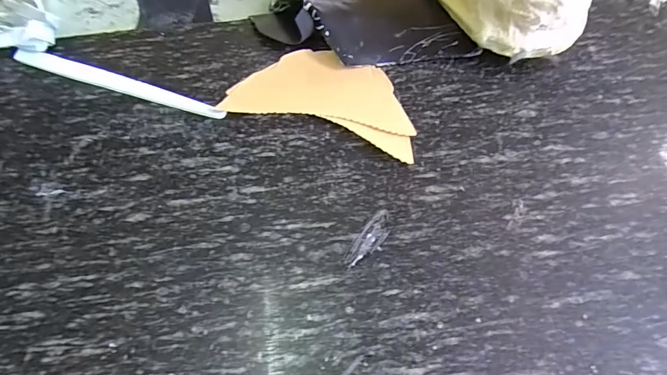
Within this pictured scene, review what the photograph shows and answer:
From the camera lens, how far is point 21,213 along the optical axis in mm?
239

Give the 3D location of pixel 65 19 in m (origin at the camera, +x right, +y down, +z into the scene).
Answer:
(-0.236, -0.148, 0.339)

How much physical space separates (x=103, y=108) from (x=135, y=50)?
2.15 inches

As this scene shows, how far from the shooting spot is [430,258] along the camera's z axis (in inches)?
8.60

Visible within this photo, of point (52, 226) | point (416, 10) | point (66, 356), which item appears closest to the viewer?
point (66, 356)

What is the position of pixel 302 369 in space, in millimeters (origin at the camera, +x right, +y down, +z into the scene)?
(-16, 94, 198)

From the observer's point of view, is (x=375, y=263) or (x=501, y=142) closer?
(x=375, y=263)

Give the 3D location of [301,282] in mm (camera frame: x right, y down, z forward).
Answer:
(-18, 53, 216)

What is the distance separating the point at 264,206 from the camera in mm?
236

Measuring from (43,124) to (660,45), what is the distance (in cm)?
44.1

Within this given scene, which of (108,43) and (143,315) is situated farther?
(108,43)

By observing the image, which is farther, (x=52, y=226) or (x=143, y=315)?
(x=52, y=226)

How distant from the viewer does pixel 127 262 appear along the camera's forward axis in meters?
0.225

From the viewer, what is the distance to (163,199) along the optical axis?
0.240 m

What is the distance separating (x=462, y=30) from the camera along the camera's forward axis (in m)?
0.278

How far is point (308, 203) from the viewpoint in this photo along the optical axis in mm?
236

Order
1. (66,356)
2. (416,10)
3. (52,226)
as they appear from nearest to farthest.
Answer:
(66,356)
(52,226)
(416,10)

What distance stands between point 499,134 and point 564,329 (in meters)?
0.120

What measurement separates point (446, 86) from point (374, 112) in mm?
56

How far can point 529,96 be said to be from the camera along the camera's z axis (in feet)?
0.858

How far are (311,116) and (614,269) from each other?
200 millimetres

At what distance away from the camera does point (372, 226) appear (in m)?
0.227

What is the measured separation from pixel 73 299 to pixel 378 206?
18.3 cm
